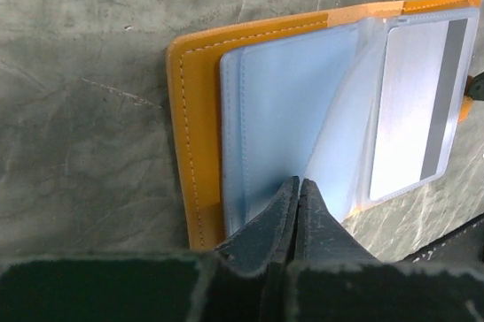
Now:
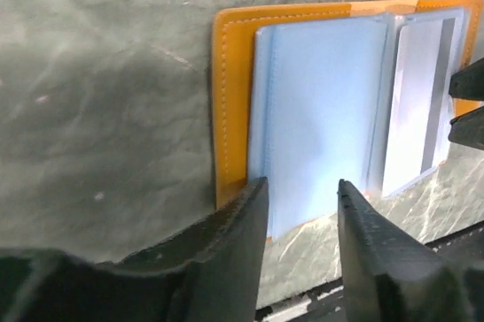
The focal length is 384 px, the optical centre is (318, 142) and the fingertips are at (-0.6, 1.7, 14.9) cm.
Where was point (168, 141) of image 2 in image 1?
[125, 188]
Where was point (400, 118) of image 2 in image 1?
[390, 126]
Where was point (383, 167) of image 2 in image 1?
[370, 177]
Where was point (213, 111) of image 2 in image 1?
[176, 149]
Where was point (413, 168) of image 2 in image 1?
[410, 177]
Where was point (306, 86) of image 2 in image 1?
[283, 112]
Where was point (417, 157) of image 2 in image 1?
[415, 166]
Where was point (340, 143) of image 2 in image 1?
[328, 166]
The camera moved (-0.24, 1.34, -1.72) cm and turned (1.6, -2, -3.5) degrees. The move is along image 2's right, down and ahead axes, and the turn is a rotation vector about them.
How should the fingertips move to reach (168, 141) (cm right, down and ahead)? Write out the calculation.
Match in image 1: (125, 188)
Lens distortion: small
Without the rotation = (125, 188) rotated by (-1.6, 2, 3.5) degrees = (138, 187)
Disparity in y = 187 - 141 = 46 px
Pixels from centre = 187 - 142 = 45 px
Depth = (focal length * move down - pixels from centre * move ahead) / disparity = (384 * 1.34 - 45 * (-1.72)) / 46 = (514.56 - (-77.4)) / 46 = 591.96 / 46 = 12.9 cm
Right of the camera = (x - centre x) * depth / focal length = (168 - 318) * 12.9 / 384 = -5.0 cm
Down from the camera = (y - centre y) * depth / focal length = (141 - 142) * 12.9 / 384 = 0.0 cm
From the fingertips = (right, down, depth) - fingertips = (-5.0, 0.0, 12.9) - (-0.6, 1.7, 14.9) = (-4.4, -1.7, -2.0) cm
Would closing now pinch that exact spot? no
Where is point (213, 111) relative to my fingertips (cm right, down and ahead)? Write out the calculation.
Match in image 1: (176, 149)
Lens distortion: small
Without the rotation = (176, 149) rotated by (-1.6, 2, 3.5) degrees = (190, 151)
Disparity in y = 151 - 111 = 40 px
Pixels from centre = 151 - 142 = 9 px
Depth = (focal length * move down - pixels from centre * move ahead) / disparity = (384 * 1.34 - 9 * (-1.72)) / 40 = (514.56 - (-15.48)) / 40 = 530.04 / 40 = 13.3 cm
Right of the camera = (x - centre x) * depth / focal length = (213 - 318) * 13.3 / 384 = -3.6 cm
Down from the camera = (y - centre y) * depth / focal length = (111 - 142) * 13.3 / 384 = -1.1 cm
From the fingertips = (right, down, depth) - fingertips = (-3.6, -1.1, 13.3) - (-0.6, 1.7, 14.9) = (-3.0, -2.8, -1.6) cm
Would closing now pinch that exact spot? no
